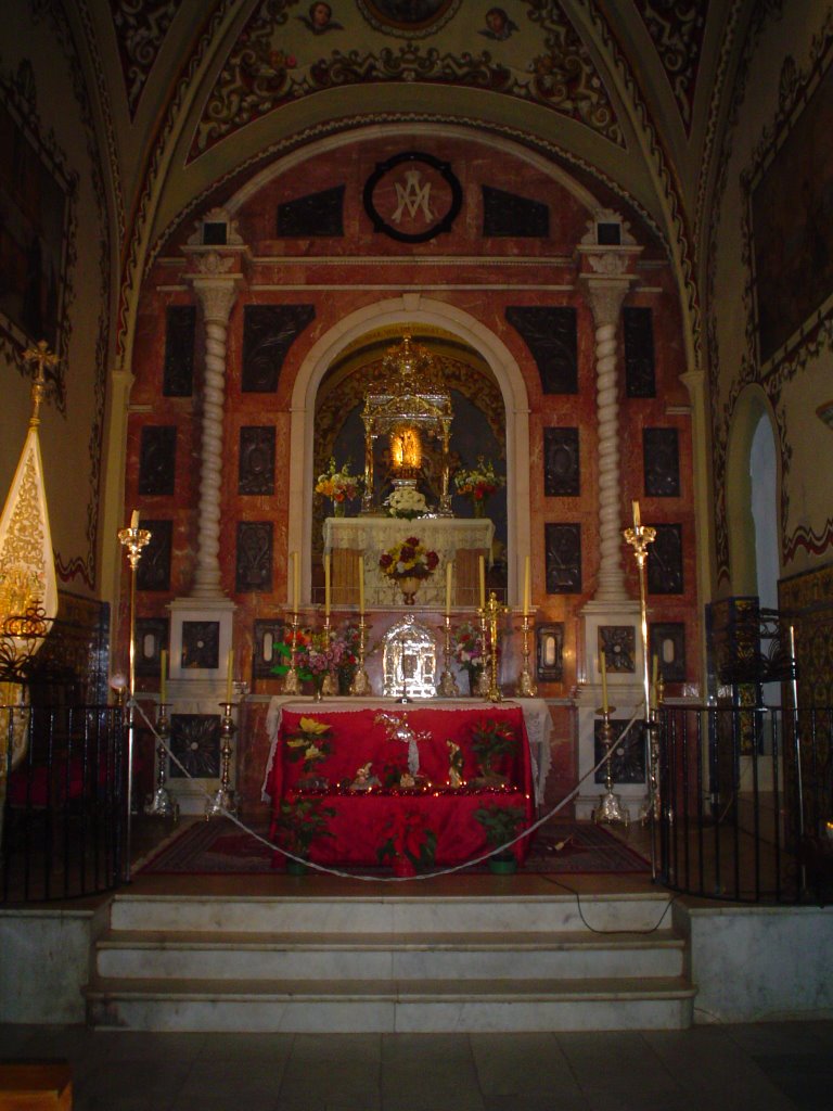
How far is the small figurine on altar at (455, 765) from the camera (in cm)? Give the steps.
Endpoints: (455, 742), (456, 789)
Actual size: about 32.6 cm
Apparent size = sqrt((456 - 455)^2 + (789 - 742)^2) = 47 px
Focal length: about 990 px
Distance = focal length * actual size / apparent size = 990 * 32.6 / 47 = 686.7 cm
